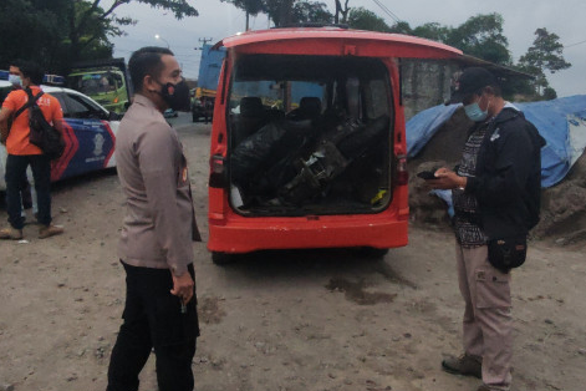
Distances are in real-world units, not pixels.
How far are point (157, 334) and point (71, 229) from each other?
12.6 feet

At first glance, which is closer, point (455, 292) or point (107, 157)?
point (455, 292)

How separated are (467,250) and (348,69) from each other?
8.82 feet

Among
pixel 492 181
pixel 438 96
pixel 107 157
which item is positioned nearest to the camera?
pixel 492 181

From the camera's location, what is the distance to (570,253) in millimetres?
5637

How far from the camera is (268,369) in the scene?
3164 mm

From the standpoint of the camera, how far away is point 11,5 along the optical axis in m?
17.0

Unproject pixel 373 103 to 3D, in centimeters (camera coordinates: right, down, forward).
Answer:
(80, -90, 506)

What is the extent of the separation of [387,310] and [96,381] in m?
2.03

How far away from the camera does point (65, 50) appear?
23.2 metres

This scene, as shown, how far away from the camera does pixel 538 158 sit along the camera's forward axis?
2657mm

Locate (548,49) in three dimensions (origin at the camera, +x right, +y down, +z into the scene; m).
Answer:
(17.88, -10.25, 35.54)

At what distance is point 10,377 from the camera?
120 inches

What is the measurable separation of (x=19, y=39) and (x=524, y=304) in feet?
61.8

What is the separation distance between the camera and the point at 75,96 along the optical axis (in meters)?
7.08

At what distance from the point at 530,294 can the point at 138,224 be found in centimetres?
346

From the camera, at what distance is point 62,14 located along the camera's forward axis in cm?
1959

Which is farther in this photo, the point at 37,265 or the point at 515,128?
the point at 37,265

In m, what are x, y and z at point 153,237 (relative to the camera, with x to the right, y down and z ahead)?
(-0.58, 0.17, 2.25)

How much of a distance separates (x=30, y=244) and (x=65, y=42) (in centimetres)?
2064

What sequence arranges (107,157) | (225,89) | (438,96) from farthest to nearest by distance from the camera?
(438,96) > (107,157) > (225,89)

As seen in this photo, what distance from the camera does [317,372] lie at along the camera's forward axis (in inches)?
123
